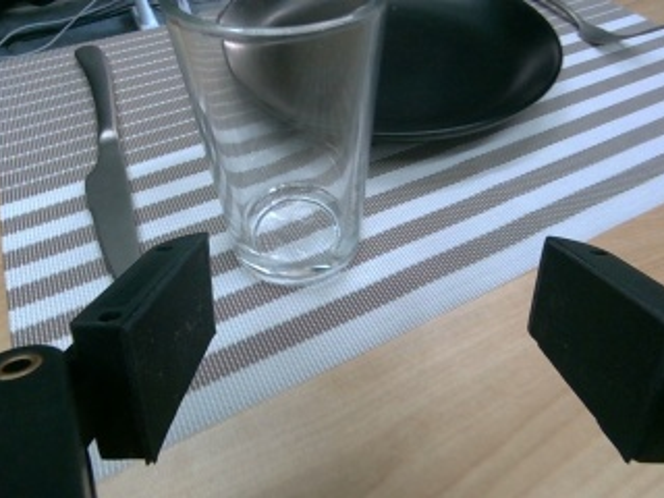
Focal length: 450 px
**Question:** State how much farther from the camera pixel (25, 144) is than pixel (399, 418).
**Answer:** 9.1 centimeters

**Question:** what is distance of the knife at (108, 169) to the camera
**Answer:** 23.2 centimeters

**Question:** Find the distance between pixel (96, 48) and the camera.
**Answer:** 30.0 centimeters

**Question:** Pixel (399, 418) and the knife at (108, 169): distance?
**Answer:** 18.7 centimeters

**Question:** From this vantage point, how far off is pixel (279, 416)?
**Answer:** 16.0 centimeters

